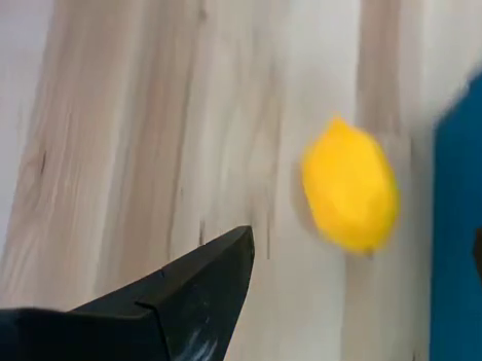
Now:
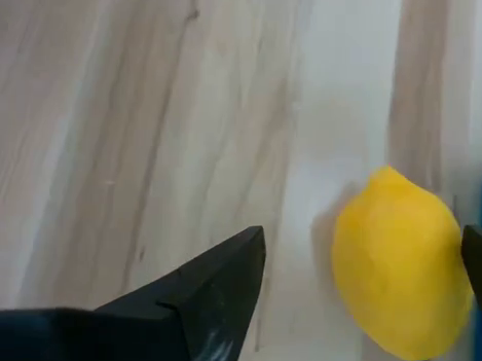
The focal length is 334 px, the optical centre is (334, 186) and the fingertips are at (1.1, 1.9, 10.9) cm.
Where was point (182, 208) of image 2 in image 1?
[206, 164]
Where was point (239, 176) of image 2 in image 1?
[246, 133]
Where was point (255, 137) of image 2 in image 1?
[256, 103]
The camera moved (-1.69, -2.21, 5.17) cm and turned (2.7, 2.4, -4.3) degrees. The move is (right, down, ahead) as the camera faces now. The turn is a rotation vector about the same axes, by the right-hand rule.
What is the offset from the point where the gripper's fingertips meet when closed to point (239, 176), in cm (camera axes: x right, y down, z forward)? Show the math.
Same point in image 1: (246, 133)
Lens distortion: small
Without the rotation = (246, 133) rotated by (-2.7, -2.4, 4.3) degrees = (235, 142)
Shift in y = 142 - 176 = -34 px
Pixels from centre = 142 - 186 = -44 px
Depth = (focal length * move down - pixels from centre * move ahead) / shift = (334 * (-2.21) - (-44) * 5.17) / (-34) = (-738.14 - (-227.48)) / (-34) = -510.66 / (-34) = 15.0 cm
Right of the camera = (x - centre x) * depth / focal length = (239 - 334) * 15.0 / 334 = -4.3 cm
Down from the camera = (y - centre y) * depth / focal length = (176 - 186) * 15.0 / 334 = -0.4 cm
Offset = (right, down, depth) - fingertips = (-4.3, -0.4, 15.0) - (1.1, 1.9, 10.9) = (-5.4, -2.3, 4.1) cm
Would the fingertips close on that exact spot? no
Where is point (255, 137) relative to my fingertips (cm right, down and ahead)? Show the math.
Same point in image 1: (256, 103)
Lens distortion: small
Without the rotation = (256, 103) rotated by (-2.7, -2.4, 4.3) degrees = (248, 113)
Shift in y = 113 - 137 = -24 px
Pixels from centre = 113 - 186 = -73 px
Depth = (focal length * move down - pixels from centre * move ahead) / shift = (334 * (-2.21) - (-73) * 5.17) / (-24) = (-738.14 - (-377.41)) / (-24) = -360.73 / (-24) = 15.0 cm
Right of the camera = (x - centre x) * depth / focal length = (255 - 334) * 15.0 / 334 = -3.5 cm
Down from the camera = (y - centre y) * depth / focal length = (137 - 186) * 15.0 / 334 = -2.2 cm
Offset = (right, down, depth) - fingertips = (-3.5, -2.2, 15.0) - (1.1, 1.9, 10.9) = (-4.6, -4.1, 4.1) cm
Would the fingertips close on that exact spot? no
